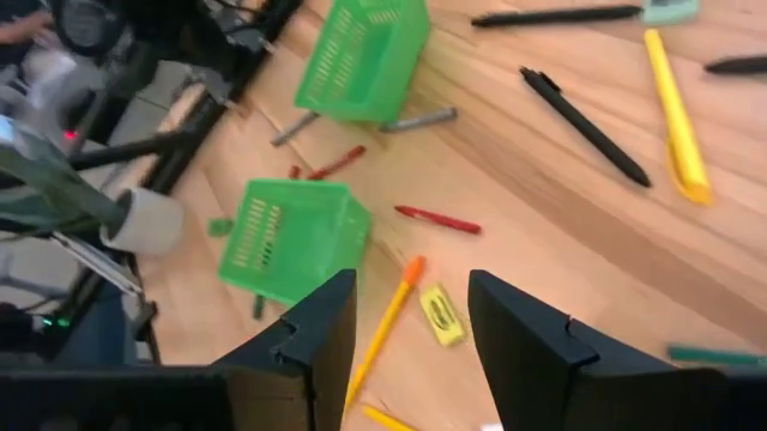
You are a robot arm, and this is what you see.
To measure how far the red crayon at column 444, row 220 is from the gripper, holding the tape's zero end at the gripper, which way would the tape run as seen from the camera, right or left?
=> right
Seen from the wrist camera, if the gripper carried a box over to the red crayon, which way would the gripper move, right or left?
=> right
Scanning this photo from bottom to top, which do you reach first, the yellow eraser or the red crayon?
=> the yellow eraser
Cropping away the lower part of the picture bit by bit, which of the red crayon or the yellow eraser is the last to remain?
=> the red crayon
